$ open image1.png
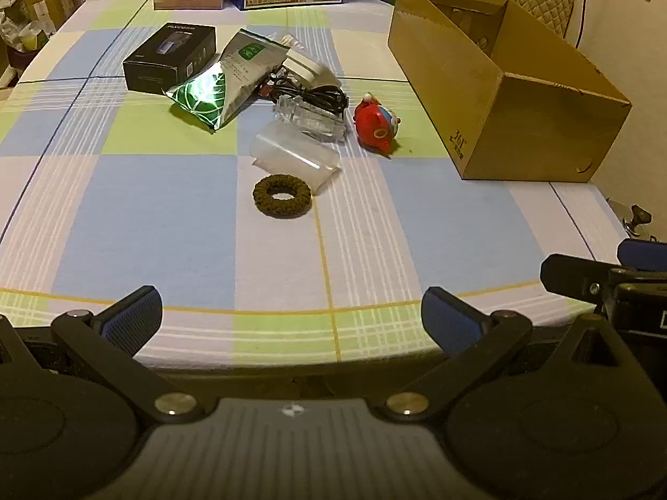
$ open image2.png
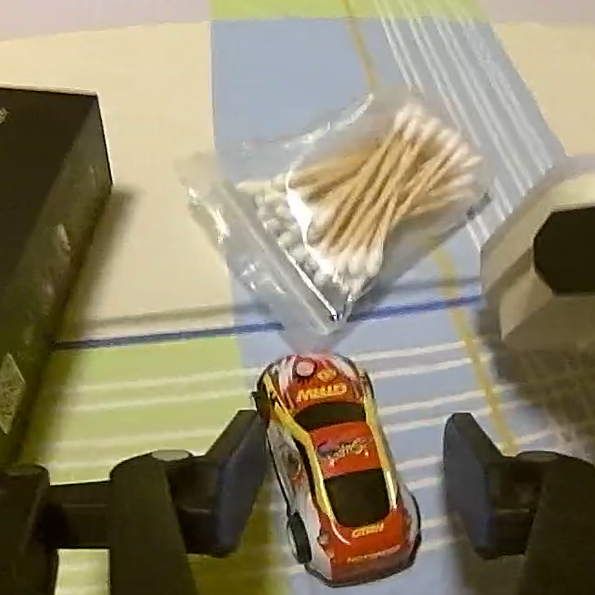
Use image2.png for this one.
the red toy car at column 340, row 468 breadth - 2.6 cm
